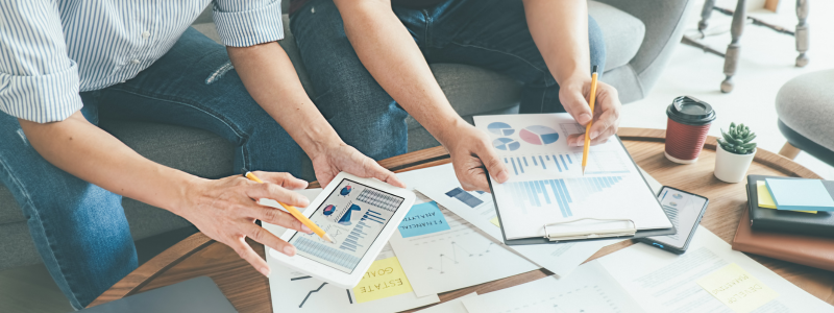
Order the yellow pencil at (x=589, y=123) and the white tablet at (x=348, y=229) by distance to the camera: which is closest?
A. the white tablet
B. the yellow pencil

A

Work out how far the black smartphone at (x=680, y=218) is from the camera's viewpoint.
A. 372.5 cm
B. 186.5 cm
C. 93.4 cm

C

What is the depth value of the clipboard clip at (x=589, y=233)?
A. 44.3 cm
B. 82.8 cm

B

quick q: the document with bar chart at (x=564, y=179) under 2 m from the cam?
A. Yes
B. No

A

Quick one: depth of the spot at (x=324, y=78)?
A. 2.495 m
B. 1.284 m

B

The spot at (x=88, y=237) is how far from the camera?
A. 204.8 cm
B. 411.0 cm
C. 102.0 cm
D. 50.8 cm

C

